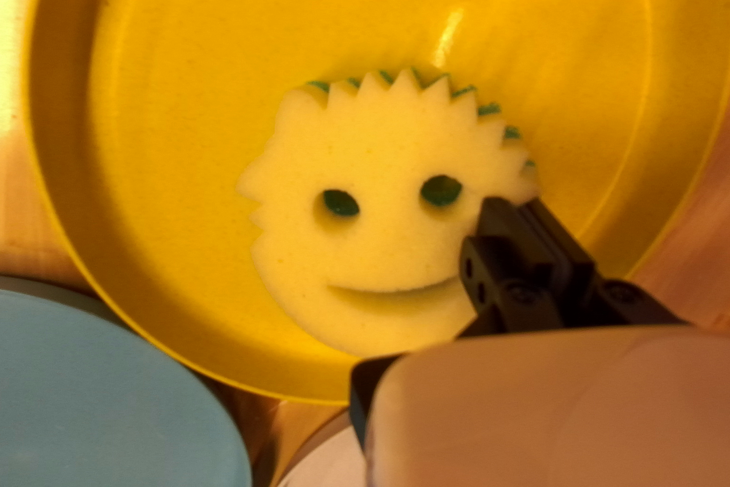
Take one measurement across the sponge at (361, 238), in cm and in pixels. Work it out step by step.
Real size: about 9.8 cm
Opposite edges: (312, 336), (445, 75)
Size in the image = sqrt((445 - 312)^2 + (336 - 75)^2) = 293 px
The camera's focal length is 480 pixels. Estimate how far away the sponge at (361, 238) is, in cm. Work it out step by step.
Distance from the camera = focal length * real size / size in the image = 480 * 9.8 / 293 = 16.1 cm
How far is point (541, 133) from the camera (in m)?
0.20
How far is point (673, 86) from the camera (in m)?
0.18
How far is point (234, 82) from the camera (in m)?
0.18
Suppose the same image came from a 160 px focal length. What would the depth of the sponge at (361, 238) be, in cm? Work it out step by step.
Distance from the camera = focal length * real size / size in the image = 160 * 9.8 / 293 = 5.4 cm
